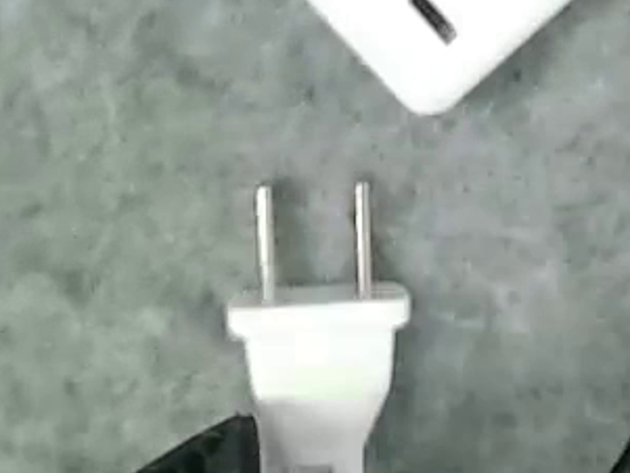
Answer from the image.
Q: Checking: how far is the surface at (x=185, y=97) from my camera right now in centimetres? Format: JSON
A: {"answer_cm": 12.4}
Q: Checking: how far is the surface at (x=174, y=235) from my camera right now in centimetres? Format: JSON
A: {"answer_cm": 12.9}
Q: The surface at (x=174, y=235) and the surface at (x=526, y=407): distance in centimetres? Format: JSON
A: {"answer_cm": 5.7}
